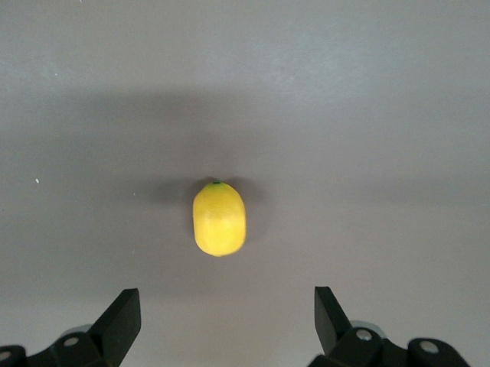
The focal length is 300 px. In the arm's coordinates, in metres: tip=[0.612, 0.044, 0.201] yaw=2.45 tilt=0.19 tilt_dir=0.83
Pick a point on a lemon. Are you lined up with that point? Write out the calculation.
Lemon: at (219, 217)
Where the gripper would land: (236, 190)
Offset right in the image ≈ -0.018 m
Offset up in the image ≈ -0.020 m
Image right, in the arm's axes = (cos(yaw), sin(yaw)) = (cos(2.45), sin(2.45)) = (-0.770, 0.638)
Image up, in the arm's axes = (-sin(yaw), cos(yaw)) = (-0.638, -0.770)
Move = offset right × image right + offset up × image up = -0.018 × (-0.770, 0.638) + (-0.020) × (-0.638, -0.770) = (0.027, 0.004) m
New position = tip + move = (0.612, 0.044) + (0.027, 0.004) = (0.639, 0.048) m
Length of the move = √(0.027² + 0.004²) = 0.027 m
Lined up (within 0.02 m)? 0.027 ≥ 0.02, so no
